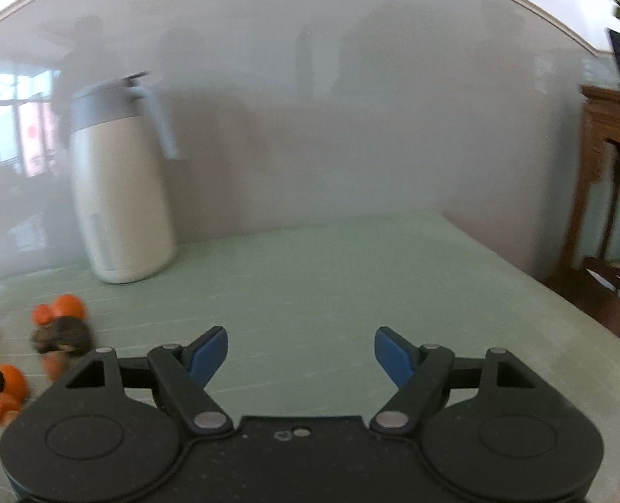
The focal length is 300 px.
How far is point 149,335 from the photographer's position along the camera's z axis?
264mm

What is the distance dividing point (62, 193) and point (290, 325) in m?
0.451

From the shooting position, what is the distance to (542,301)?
270 mm

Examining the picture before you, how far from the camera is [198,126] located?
41.9 cm

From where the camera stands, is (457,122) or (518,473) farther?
(457,122)

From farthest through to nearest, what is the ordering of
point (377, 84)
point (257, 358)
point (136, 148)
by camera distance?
point (377, 84), point (136, 148), point (257, 358)

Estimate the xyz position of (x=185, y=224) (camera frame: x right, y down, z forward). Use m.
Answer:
(-0.203, -0.046, 0.472)

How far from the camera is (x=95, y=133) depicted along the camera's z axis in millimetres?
282

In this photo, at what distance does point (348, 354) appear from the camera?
23.9 cm

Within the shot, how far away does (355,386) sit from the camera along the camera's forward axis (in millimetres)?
208

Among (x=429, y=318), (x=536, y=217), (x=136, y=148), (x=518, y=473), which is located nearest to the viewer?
(x=518, y=473)

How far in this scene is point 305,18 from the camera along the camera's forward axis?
0.385 meters

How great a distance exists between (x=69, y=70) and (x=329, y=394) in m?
0.578

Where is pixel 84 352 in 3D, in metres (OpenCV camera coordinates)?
(-0.213, 0.095, 0.223)

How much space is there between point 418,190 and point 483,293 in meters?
0.290

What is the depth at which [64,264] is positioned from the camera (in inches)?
16.42

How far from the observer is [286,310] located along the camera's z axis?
299 mm

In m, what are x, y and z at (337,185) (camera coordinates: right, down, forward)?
(0.046, -0.110, 0.506)

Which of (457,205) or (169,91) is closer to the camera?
(169,91)

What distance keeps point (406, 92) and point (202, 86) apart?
13.34 inches

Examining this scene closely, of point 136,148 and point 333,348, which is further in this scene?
point 136,148

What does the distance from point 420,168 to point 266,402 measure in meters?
0.481

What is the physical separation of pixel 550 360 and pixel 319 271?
0.271 m
